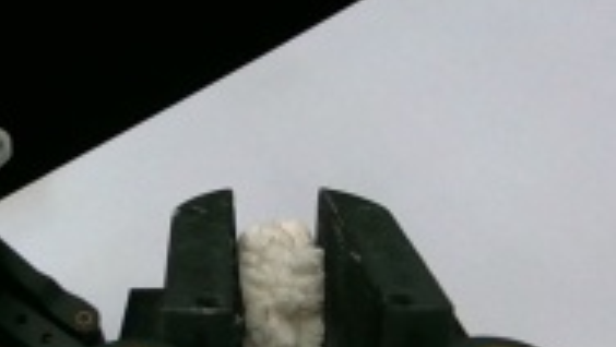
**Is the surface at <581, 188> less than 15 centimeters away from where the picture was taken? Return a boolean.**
false

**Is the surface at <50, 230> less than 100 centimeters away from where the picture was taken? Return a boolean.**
true

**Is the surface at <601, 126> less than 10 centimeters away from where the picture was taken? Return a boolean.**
false

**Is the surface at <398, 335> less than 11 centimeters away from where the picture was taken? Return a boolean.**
true

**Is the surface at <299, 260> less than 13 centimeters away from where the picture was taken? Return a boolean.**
true

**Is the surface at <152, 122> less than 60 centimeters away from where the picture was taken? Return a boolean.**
true

